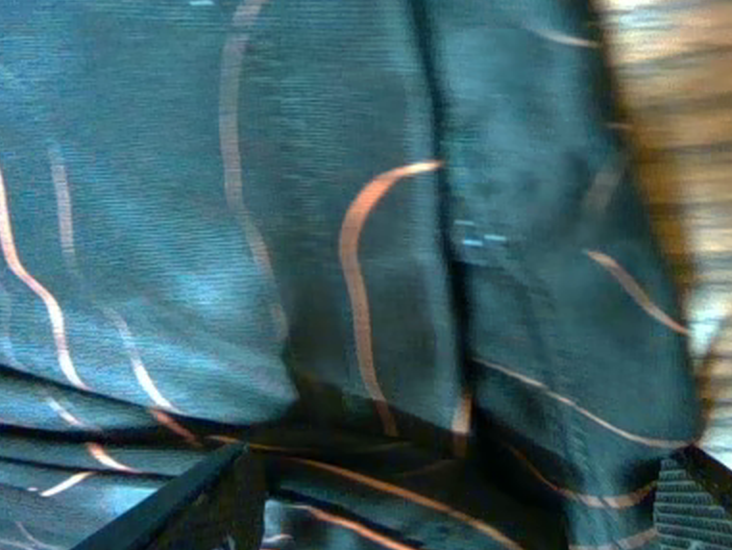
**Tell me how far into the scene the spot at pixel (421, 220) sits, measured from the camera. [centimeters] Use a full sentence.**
The distance between the lens and the spot at pixel (421, 220) is 7.9 cm.

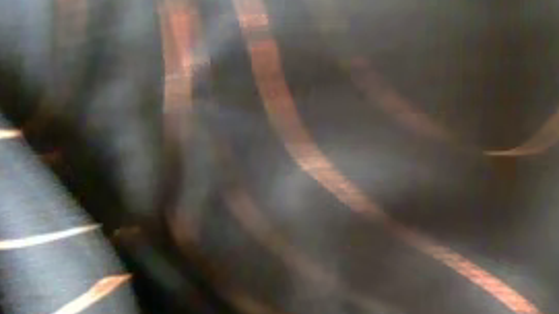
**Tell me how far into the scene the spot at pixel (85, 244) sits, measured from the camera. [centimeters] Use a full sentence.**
The distance between the lens and the spot at pixel (85, 244) is 11.6 cm.

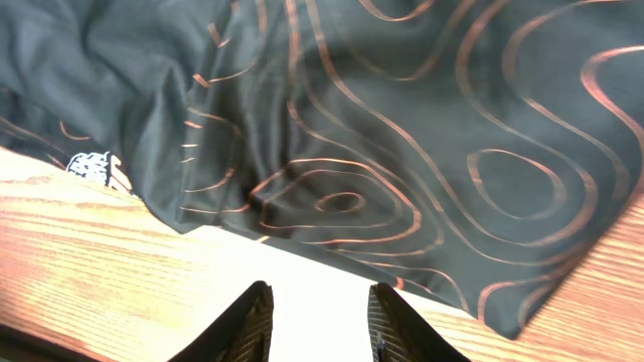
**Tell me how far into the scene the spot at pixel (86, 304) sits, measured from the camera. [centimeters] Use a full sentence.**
The distance between the lens and the spot at pixel (86, 304) is 29.2 cm.

